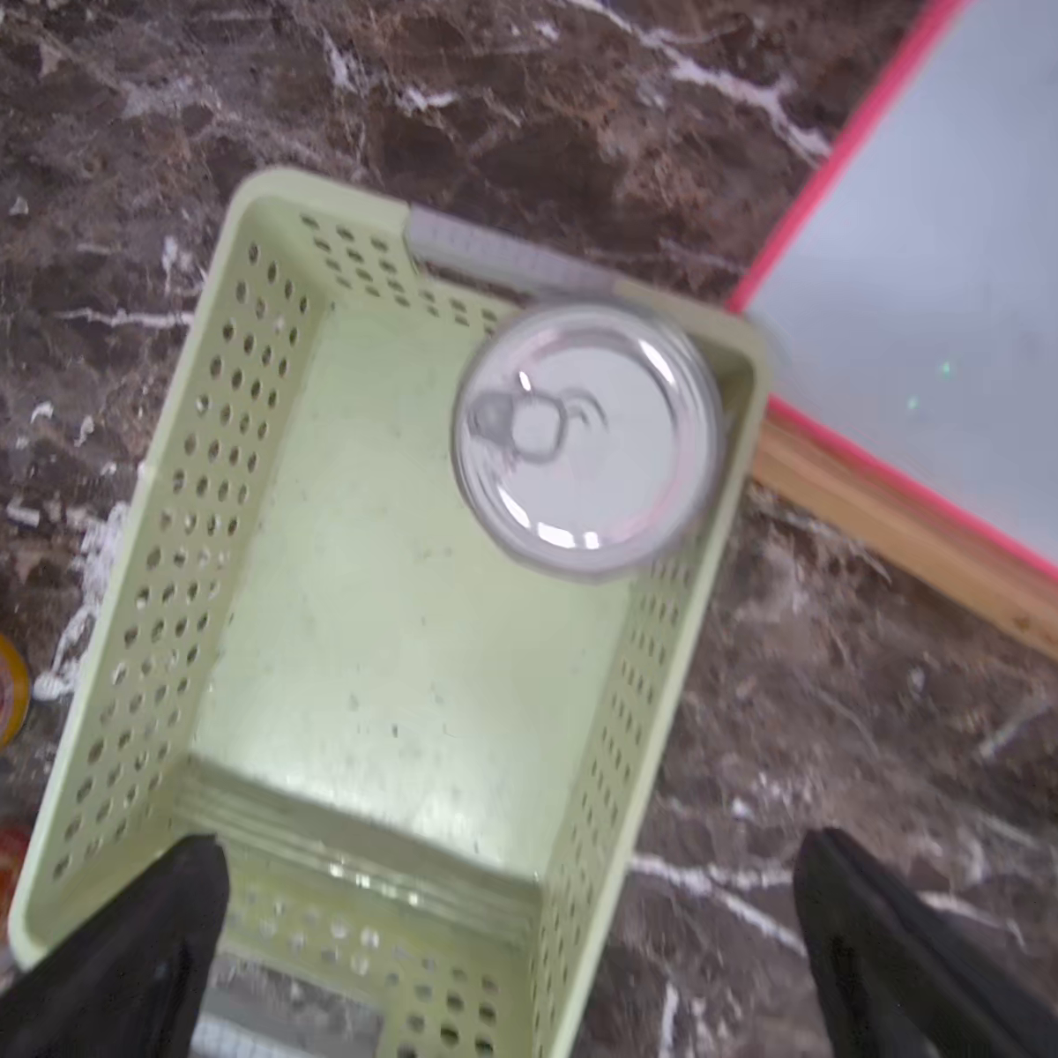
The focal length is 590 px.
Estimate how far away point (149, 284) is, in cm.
30.9
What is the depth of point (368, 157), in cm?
30.6
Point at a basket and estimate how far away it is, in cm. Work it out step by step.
Location: (177, 512)
Opposite edges: (289, 976), (519, 240)
Span in pixels = √((519 − 289)² + (976 − 240)²) = 771 px
Actual span ≈ 29.3 cm
Depth = focal length × actual span ÷ span in pixels = 590 × 29.3 ÷ 771 = 22.4 cm
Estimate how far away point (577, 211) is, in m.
0.30
